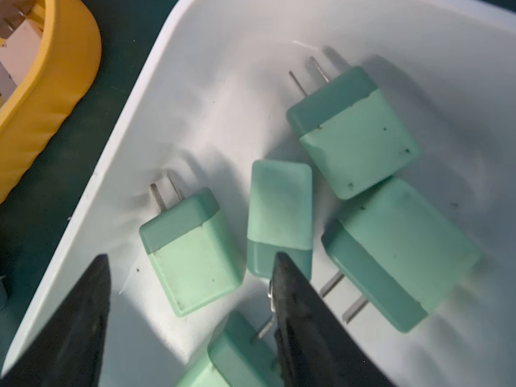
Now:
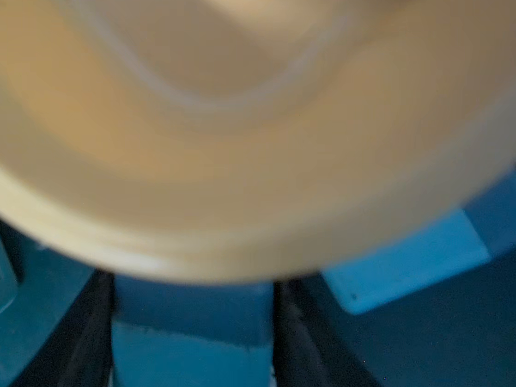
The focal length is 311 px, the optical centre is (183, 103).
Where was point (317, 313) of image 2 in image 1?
on the gripper
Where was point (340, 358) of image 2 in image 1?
on the gripper
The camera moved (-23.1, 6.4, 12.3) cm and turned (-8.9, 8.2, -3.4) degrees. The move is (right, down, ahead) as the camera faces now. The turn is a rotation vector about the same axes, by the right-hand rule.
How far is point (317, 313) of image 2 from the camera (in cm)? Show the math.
In image 1: it moves with the camera, so can't triangulate
Depth by eye ≈ 7.3 cm
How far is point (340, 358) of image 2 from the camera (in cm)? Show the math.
In image 1: it moves with the camera, so can't triangulate
Depth by eye ≈ 6.3 cm
